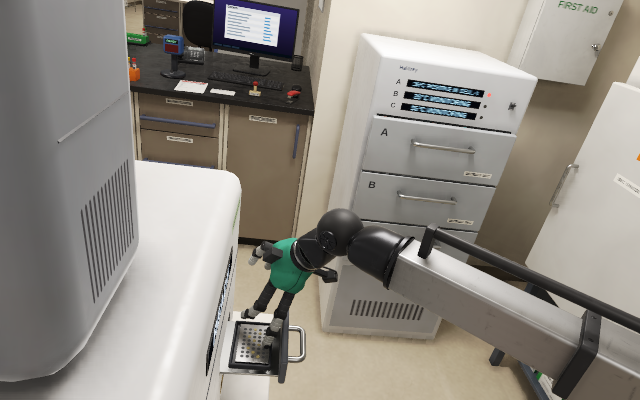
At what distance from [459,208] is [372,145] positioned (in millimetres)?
500

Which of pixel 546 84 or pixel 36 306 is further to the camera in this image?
pixel 546 84

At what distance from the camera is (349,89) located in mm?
2145

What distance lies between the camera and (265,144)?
2323 millimetres

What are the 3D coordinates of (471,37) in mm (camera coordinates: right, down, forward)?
(755, -809, 2049)

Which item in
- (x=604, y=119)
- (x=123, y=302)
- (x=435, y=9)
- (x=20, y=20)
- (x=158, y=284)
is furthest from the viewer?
(x=435, y=9)

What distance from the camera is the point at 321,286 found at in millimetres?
2352

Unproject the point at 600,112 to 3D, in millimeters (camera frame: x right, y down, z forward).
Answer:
(1041, -325, 1527)

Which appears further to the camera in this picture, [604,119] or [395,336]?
[395,336]

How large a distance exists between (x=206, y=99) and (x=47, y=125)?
2.00 m

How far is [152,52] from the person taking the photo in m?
2.79

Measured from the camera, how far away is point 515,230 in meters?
2.64

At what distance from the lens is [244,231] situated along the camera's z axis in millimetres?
2600

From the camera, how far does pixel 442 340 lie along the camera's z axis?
7.381ft

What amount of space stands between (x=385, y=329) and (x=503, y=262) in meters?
1.79

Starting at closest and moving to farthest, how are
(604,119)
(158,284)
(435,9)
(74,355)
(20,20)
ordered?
1. (20,20)
2. (74,355)
3. (158,284)
4. (604,119)
5. (435,9)

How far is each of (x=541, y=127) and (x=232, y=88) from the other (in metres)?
1.75

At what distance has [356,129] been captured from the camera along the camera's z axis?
5.962 ft

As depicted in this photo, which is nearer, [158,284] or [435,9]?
[158,284]

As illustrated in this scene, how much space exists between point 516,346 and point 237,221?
448 millimetres

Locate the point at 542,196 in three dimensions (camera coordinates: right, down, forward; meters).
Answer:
(1.365, -0.021, 2.524)

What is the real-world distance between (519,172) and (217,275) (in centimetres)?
234.8

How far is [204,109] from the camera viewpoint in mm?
2209
